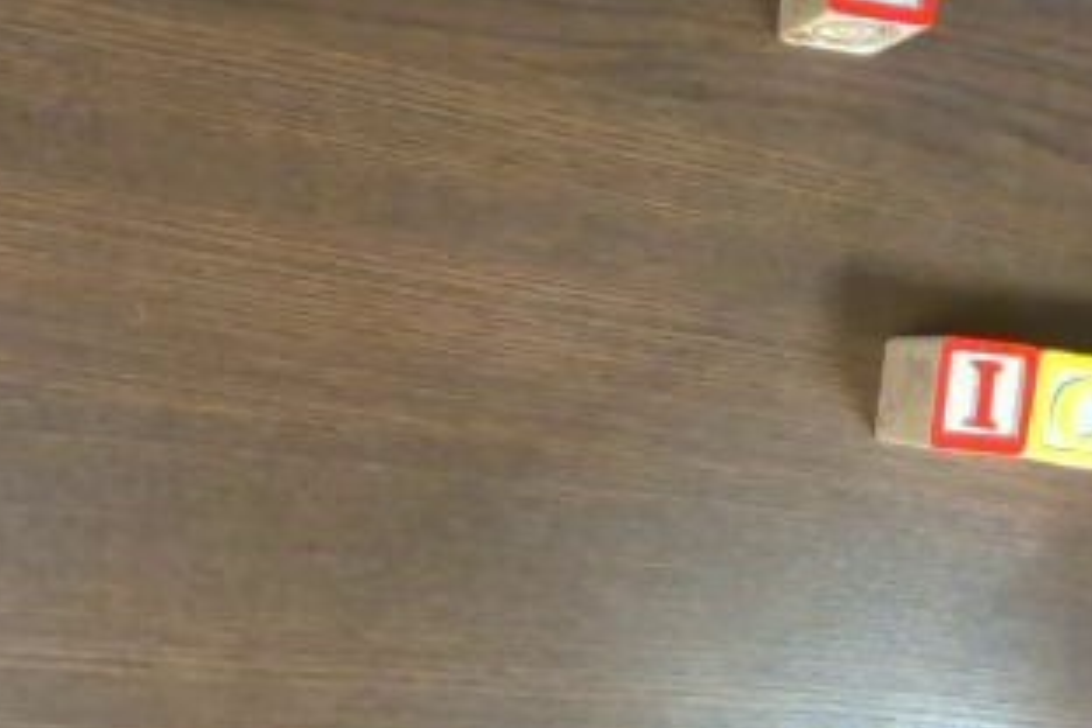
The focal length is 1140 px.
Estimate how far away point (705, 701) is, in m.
0.329
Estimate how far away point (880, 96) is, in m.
0.321
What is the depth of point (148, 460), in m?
0.288
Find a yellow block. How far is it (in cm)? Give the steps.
Location: (1086, 386)
Edge pixels: (1073, 463), (1089, 359)
Apparent size = sqrt((1089 - 1073)**2 + (463 - 359)**2) = 105 px
Real size ~ 2.9 cm
Distance = focal length * real size / apparent size = 1140 * 2.9 / 105 = 31.5 cm
